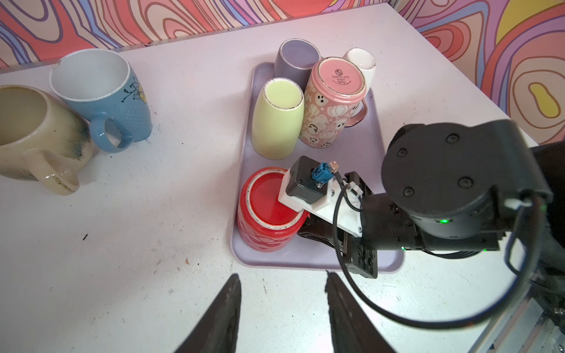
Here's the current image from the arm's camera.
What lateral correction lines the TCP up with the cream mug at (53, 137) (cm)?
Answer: left 26.2
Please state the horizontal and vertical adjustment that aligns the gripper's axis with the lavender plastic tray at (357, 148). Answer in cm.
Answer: right 14.9, down 4.6
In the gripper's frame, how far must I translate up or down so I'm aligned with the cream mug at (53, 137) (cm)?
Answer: up 2.0
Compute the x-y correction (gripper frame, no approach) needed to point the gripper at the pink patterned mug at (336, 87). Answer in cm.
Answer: right 7.8, up 6.4
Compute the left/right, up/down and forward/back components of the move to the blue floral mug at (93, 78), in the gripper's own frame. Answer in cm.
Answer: left 25.7, up 7.5, forward 23.6
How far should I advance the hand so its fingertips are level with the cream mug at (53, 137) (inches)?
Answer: 6.4
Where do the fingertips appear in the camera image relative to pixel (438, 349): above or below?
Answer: above
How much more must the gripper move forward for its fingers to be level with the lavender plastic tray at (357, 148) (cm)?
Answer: 30.4
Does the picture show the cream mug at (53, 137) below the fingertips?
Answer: no
